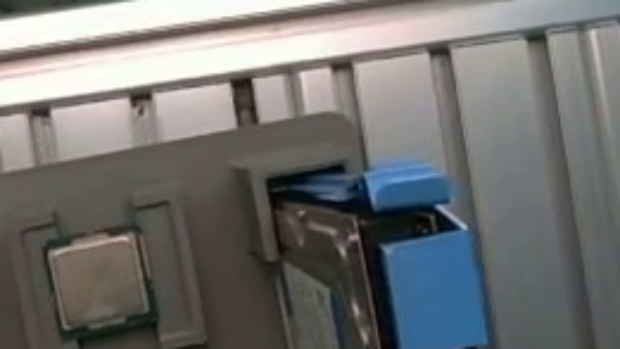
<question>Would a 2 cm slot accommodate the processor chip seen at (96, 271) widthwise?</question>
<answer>no</answer>
